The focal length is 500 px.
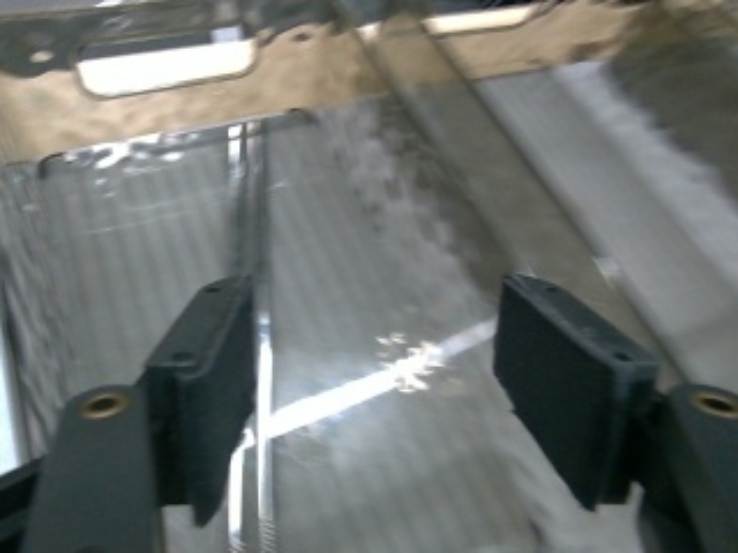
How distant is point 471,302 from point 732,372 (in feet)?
0.517

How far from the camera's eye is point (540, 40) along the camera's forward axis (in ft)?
1.147

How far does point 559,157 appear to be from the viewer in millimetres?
319

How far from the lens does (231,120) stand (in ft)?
0.907

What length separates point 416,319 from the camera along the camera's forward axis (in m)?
0.237

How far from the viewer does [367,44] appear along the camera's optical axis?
22.2cm

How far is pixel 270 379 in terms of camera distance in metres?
0.208

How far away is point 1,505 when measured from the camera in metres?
0.056

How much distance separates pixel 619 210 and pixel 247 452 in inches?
9.82

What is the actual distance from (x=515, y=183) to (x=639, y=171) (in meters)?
0.162

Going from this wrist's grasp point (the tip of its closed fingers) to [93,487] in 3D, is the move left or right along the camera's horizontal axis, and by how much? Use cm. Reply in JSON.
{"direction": "left", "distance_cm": 3.0}

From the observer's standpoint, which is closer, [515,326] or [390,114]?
[515,326]

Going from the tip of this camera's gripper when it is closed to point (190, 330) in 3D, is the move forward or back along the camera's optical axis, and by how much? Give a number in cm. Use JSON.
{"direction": "back", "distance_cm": 3.6}

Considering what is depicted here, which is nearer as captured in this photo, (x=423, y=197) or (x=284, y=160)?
(x=423, y=197)

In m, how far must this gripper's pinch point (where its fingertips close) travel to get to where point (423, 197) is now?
0.108

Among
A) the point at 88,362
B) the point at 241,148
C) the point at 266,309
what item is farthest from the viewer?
the point at 241,148

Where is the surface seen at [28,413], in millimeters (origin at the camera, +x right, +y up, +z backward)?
(-84, -34, -118)

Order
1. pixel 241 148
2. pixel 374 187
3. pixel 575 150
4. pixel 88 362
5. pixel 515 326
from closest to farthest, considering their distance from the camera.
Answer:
pixel 515 326 < pixel 88 362 < pixel 374 187 < pixel 241 148 < pixel 575 150

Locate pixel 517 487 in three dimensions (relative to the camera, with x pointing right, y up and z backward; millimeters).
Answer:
(60, -86, -208)

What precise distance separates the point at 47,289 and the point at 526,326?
0.178 m

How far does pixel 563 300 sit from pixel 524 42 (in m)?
0.310

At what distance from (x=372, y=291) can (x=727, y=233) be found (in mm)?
204

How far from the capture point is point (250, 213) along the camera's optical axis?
0.248 m

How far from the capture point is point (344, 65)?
0.795 feet

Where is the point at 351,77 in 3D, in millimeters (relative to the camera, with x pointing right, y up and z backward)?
(-9, 95, -239)

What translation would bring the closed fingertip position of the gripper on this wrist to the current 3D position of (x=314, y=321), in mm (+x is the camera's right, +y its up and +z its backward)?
(-27, -13, -112)
